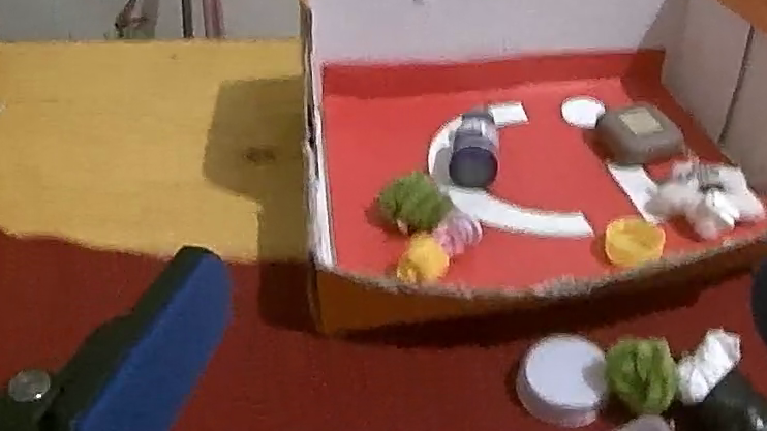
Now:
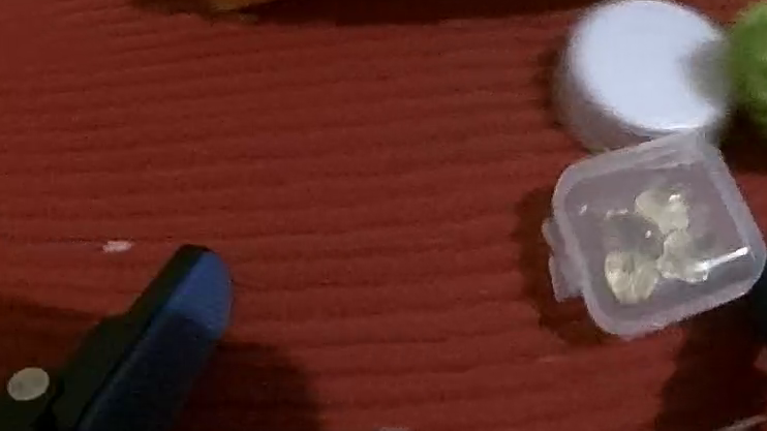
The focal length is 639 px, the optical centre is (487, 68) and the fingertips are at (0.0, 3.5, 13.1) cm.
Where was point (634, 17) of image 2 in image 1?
[559, 347]
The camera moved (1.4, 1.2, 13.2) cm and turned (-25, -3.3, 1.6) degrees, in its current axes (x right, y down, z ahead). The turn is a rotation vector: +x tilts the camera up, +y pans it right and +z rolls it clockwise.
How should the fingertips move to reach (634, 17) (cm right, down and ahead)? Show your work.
In image 1: (559, 347)
Lens distortion: too large to triangulate
Depth by eye ≈ 13.9 cm
Right of the camera = (x - centre x) × depth / focal length = (634 - 487) × 13.9 / 639 = 3.2 cm
Down from the camera = (y - centre y) × depth / focal length = (17 - 68) × 13.9 / 639 = -1.1 cm
From the fingertips = (right, down, depth) - fingertips = (3.2, -1.1, 13.9) - (0.0, 3.5, 13.1) = (3.2, -4.6, 0.8) cm
Between the fingers? no
